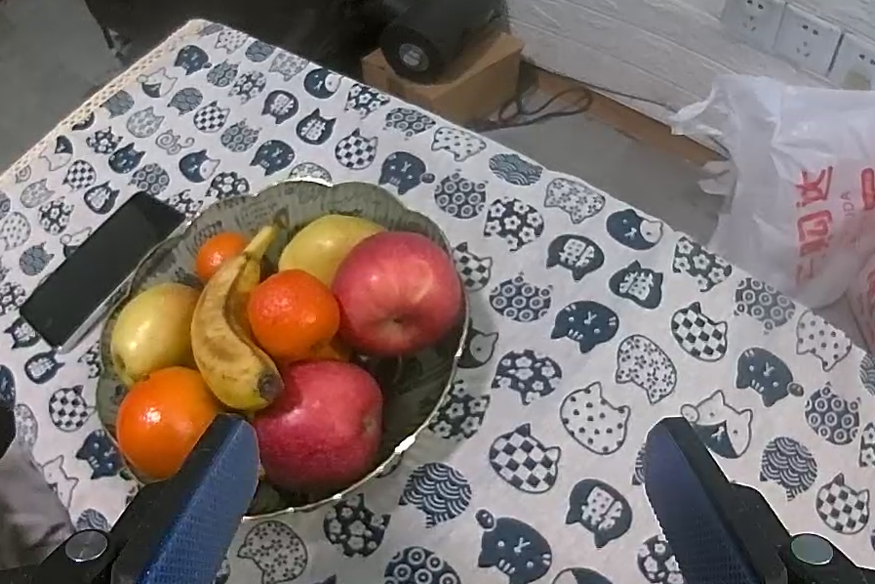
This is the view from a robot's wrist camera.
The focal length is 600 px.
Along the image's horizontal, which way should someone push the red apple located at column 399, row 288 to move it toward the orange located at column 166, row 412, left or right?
Left

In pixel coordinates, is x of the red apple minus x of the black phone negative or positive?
Positive

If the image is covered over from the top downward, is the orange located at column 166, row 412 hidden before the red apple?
No

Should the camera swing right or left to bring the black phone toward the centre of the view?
Left

